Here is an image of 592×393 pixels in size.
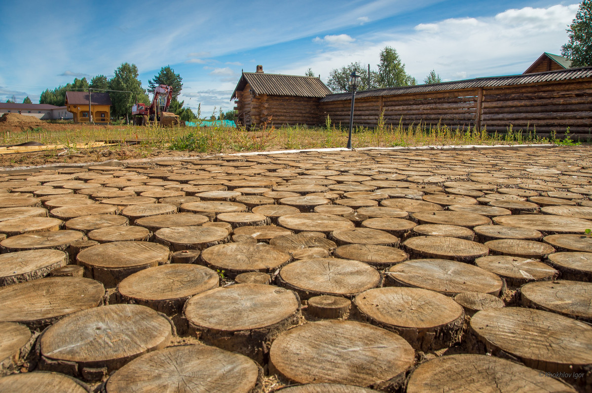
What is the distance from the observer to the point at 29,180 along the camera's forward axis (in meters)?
3.33

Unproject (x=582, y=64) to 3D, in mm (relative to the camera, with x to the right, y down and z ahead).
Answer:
(19786, -9136, 24203)

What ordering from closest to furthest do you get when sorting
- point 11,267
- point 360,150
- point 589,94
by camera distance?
point 11,267, point 360,150, point 589,94

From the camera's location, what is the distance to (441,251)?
1.61 metres

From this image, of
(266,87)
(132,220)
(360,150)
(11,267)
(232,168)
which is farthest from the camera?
(266,87)

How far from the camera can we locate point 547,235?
1.90 m

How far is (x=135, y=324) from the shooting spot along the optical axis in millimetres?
1005

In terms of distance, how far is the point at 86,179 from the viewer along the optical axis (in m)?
3.47

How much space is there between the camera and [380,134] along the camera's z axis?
29.3ft

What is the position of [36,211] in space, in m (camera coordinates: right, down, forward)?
(-1.61, 0.09, 2.17)

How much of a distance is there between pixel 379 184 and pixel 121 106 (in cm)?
4892

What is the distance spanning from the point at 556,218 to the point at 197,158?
4.58 metres

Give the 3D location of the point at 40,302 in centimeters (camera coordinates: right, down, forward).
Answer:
(-82, 34, 112)

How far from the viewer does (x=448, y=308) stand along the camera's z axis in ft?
3.64

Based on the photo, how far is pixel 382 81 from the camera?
4297cm

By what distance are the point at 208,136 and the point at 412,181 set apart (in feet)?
13.7

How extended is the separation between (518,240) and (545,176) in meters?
2.78

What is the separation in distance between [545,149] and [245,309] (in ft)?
29.1

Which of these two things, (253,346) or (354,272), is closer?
(253,346)

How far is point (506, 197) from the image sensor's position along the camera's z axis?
2791 mm

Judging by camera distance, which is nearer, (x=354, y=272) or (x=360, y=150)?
(x=354, y=272)

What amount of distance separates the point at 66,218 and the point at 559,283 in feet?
8.01
